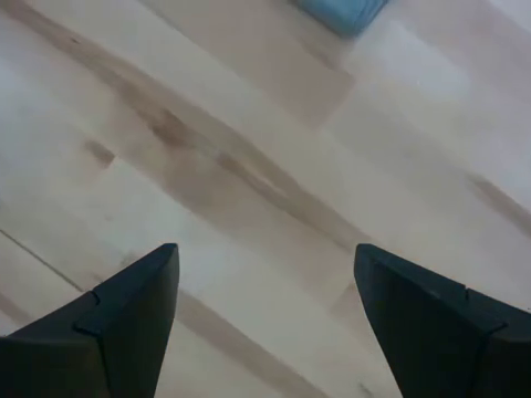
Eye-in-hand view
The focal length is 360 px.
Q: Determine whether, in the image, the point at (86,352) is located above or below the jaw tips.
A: below
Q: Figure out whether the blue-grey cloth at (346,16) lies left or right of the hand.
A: right
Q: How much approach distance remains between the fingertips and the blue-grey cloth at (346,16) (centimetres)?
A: approximately 13.9cm
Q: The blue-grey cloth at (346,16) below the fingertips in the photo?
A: no
